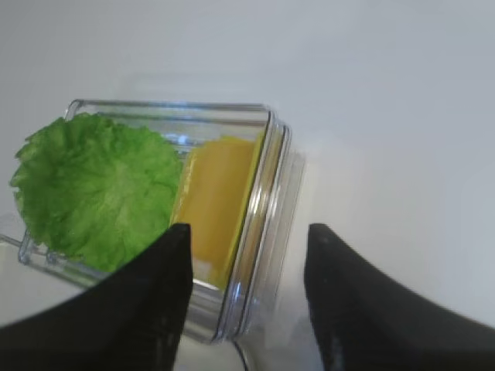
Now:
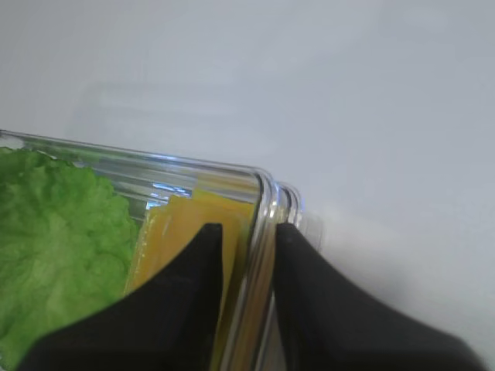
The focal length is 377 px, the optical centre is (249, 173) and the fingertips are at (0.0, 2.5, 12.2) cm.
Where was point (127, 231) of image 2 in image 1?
[173, 167]
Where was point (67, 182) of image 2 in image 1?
[127, 139]
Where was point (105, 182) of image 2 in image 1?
[157, 136]
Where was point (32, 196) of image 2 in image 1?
[102, 149]
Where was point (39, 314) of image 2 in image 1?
[110, 228]
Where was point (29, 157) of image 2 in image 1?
[101, 120]
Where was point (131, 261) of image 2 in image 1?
[178, 187]
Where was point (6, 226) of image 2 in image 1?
[85, 168]
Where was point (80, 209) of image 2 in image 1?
[139, 155]
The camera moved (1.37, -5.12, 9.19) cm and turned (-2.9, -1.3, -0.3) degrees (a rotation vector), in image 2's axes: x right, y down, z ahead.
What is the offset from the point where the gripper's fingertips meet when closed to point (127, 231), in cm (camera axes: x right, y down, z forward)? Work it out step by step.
In image 1: (173, 167)
Lens distortion: small
With the camera's turn undone = (173, 167) rotated by (2.9, 1.3, 0.3) degrees = (182, 148)
Shift in y = 148 - 231 = -83 px
Pixels from centre = 148 - 173 = -25 px
Depth = (focal length * move down - pixels from centre * move ahead) / shift = (377 * (-5.12) - (-25) * 9.19) / (-83) = (-1930.24 - (-229.75)) / (-83) = -1700.49 / (-83) = 20.5 cm
Right of the camera = (x - centre x) * depth / focal length = (127 - 249) * 20.5 / 377 = -6.6 cm
Down from the camera = (y - centre y) * depth / focal length = (231 - 173) * 20.5 / 377 = 3.2 cm
Offset = (right, down, depth) - fingertips = (-6.6, 3.2, 20.5) - (0.0, 2.5, 12.2) = (-6.6, 0.7, 8.3) cm
Between the fingers? no
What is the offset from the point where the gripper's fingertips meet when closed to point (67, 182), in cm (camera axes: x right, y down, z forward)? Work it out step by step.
In image 1: (127, 139)
Lens distortion: small
With the camera's turn undone = (127, 139) rotated by (2.9, 1.3, 0.3) degrees = (136, 119)
Shift in x = 136 - 67 = 69 px
Pixels from centre = 136 - 249 = -113 px
Depth = (focal length * move right - pixels from centre * move ahead) / shift = (377 * 1.37 - (-113) * 9.19) / 69 = (516.49 - (-1038.47)) / 69 = 1554.96 / 69 = 22.5 cm
Right of the camera = (x - centre x) * depth / focal length = (67 - 249) * 22.5 / 377 = -10.9 cm
Down from the camera = (y - centre y) * depth / focal length = (182 - 173) * 22.5 / 377 = 0.5 cm
Offset = (right, down, depth) - fingertips = (-10.9, 0.5, 22.5) - (0.0, 2.5, 12.2) = (-10.9, -2.0, 10.3) cm
Between the fingers? no
